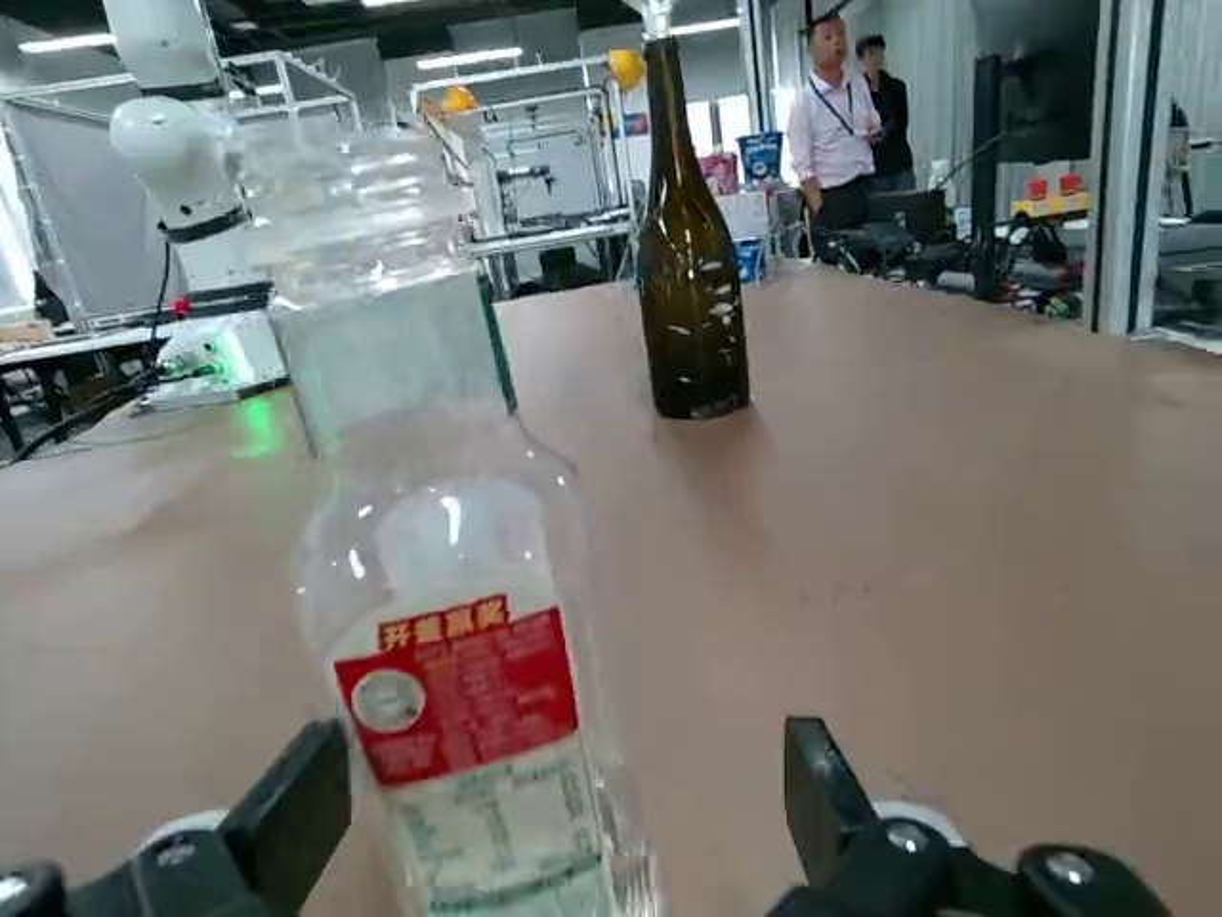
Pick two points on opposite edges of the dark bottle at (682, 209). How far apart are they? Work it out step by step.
Real size: about 29.2 cm
Edges: (665, 38), (703, 416)
Apparent size = sqrt((703 - 665)^2 + (416 - 38)^2) = 380 px
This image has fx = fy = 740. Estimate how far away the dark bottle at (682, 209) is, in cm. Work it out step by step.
Depth = focal length * real size / apparent size = 740 * 29.2 / 380 = 56.9 cm
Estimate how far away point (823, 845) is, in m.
0.110
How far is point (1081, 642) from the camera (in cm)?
28.2
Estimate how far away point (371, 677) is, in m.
0.131
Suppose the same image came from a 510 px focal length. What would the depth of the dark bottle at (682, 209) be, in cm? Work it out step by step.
Depth = focal length * real size / apparent size = 510 * 29.2 / 380 = 39.2 cm
